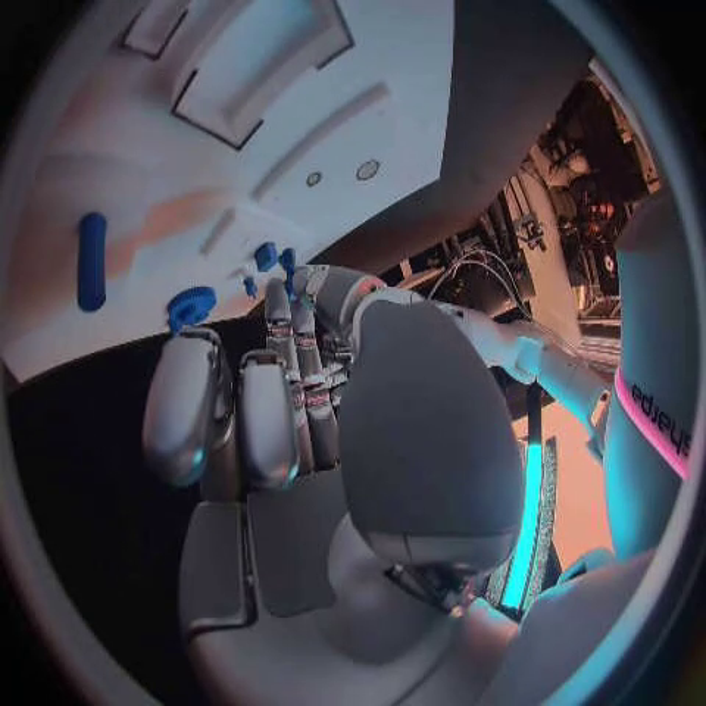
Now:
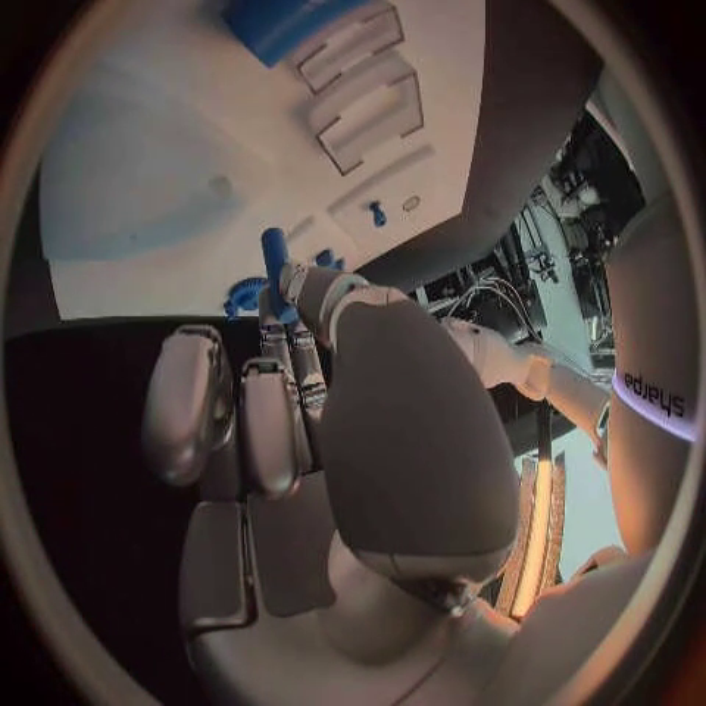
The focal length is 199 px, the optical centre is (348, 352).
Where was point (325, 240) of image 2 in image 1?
[259, 232]
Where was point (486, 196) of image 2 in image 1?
[470, 157]
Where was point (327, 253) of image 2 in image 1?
[265, 248]
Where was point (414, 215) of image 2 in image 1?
[374, 184]
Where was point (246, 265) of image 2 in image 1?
[173, 280]
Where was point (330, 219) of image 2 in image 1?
[257, 207]
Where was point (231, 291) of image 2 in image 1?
[169, 308]
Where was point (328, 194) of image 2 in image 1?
[242, 178]
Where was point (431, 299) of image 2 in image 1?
[415, 270]
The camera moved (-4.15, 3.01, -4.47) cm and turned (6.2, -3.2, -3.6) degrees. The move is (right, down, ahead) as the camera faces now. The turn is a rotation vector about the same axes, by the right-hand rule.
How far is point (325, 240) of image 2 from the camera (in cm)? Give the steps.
Same point in image 1: (259, 232)
Lens distortion: too large to triangulate
Depth: about 22.4 cm
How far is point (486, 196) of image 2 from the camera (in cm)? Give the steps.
Same point in image 1: (470, 157)
Lens distortion: too large to triangulate
Depth: about 23.4 cm
